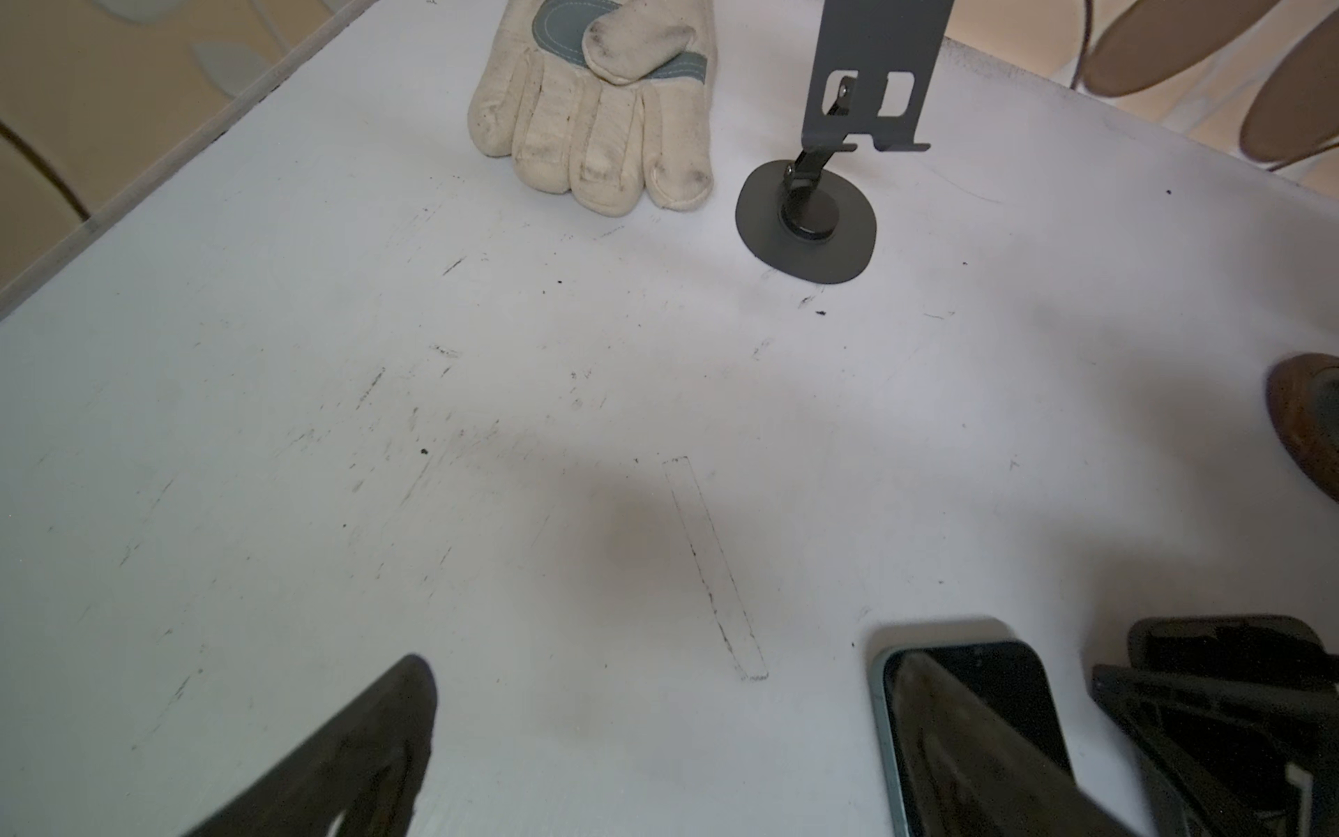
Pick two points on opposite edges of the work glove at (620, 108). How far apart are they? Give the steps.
Physical size ≈ 13.3 cm
Edge pixels: (470, 108), (708, 108)
Size in pixels = 708 − 470 = 238 px
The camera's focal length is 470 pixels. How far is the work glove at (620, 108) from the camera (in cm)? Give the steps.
Distance from the camera = focal length × physical size ÷ size in pixels = 470 × 13.3 ÷ 238 = 26.3 cm
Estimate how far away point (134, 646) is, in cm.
16.3
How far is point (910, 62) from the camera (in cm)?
20.3
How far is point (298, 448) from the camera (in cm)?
19.3
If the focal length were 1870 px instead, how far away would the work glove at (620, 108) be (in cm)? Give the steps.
Distance from the camera = focal length × physical size ÷ size in pixels = 1870 × 13.3 ÷ 238 = 104.5 cm
